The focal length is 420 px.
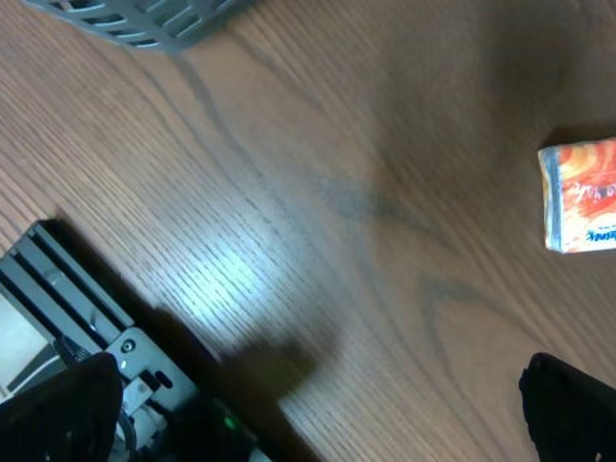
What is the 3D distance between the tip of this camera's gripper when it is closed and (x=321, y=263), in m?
0.220

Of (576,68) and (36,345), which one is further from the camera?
(36,345)

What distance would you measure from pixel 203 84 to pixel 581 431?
0.307 meters

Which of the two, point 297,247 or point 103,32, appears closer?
point 103,32

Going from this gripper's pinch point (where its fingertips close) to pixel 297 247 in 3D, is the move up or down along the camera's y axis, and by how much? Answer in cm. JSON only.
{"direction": "up", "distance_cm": 2.2}

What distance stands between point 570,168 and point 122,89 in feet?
1.059

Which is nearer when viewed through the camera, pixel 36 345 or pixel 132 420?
pixel 132 420

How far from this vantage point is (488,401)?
1.028 feet

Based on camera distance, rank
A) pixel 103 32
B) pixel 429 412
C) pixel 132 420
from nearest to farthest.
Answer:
pixel 103 32 → pixel 132 420 → pixel 429 412

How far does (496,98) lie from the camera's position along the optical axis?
0.299 metres

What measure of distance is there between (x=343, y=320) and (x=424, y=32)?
0.721ft

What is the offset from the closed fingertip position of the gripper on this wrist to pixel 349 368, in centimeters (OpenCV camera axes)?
(3.1, 7.2, 22.4)

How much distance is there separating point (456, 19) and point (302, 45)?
113 millimetres

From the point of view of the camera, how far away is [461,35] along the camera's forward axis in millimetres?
298

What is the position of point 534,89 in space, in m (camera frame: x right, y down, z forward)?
(0.164, -0.103, 0.297)

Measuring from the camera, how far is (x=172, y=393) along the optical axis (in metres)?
0.296

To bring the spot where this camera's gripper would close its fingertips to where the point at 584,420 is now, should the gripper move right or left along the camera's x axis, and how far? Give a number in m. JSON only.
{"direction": "right", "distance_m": 0.048}

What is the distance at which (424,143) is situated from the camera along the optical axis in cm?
30.4

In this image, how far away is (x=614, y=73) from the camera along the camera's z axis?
293 mm

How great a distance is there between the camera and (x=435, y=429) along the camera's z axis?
0.317 metres

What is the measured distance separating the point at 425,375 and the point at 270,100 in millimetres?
238

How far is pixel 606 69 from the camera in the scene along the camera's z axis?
0.961 ft

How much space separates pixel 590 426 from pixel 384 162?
25.1 centimetres

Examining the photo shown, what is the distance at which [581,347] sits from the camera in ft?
1.004

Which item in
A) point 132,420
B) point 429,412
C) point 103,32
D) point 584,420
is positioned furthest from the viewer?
point 429,412

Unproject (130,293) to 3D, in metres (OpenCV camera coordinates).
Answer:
(-0.138, 0.048, 0.326)

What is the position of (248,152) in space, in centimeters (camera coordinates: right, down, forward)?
(-4.5, -5.9, 31.3)
